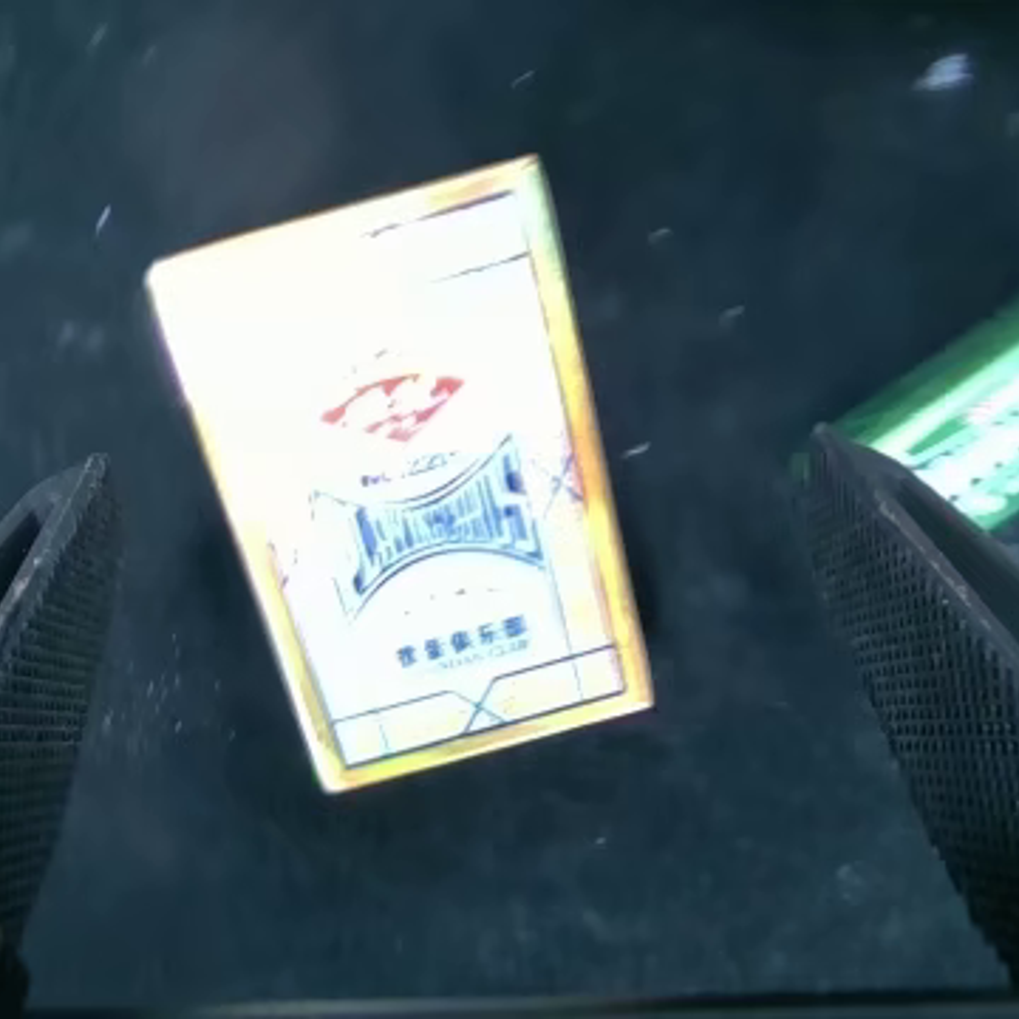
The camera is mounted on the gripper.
Operator: Okay, and how long is the yellow-edged card box in inches? Answer in JSON.
Robot: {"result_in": 3.7}
Operator: how wide the yellow-edged card box is in inches? Answer in JSON.
Robot: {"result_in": 2.4}
